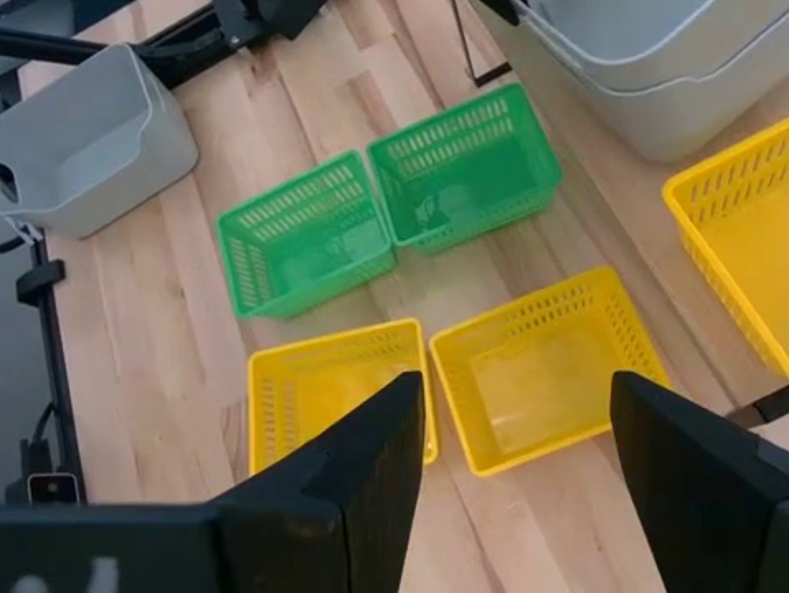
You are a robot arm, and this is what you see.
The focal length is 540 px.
What's the actual width across the green basket at pixel column 469, row 172 in inches? Reply in plain English. Answer: Around 6.1 inches across.
Which has more distance from the camera: the green basket at pixel column 469, row 172 or the top grey basket at pixel column 91, row 146? Reply in plain English. Answer: That's the top grey basket.
